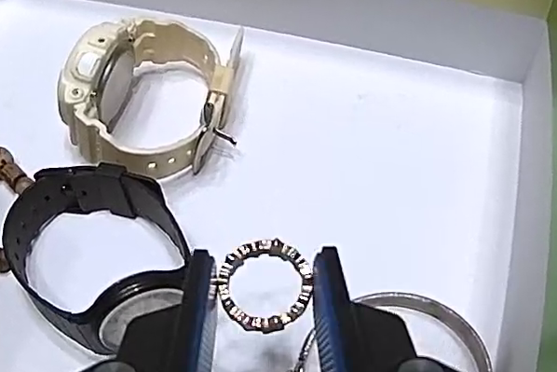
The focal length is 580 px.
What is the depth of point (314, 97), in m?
0.231
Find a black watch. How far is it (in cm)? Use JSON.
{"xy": [61, 190], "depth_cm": 19.3}
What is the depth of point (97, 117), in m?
0.196
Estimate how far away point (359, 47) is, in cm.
24.5
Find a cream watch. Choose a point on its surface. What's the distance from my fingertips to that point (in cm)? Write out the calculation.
Where the fingertips would meet: at (273, 278), depth ~ 12.9 cm
Cream watch: at (108, 51), depth ~ 19.7 cm
Ahead = object depth - fingertip depth = 19.7 - 12.9 = 6.8 cm
Right of the fingertips ~ -5.8 cm
Down from the fingertips ~ -6.1 cm
Straight-line distance = sqrt(ahead**2 + right**2 + down**2) = sqrt(6.8**2 + (-5.8)**2 + (-6.1)**2) = 10.8 cm
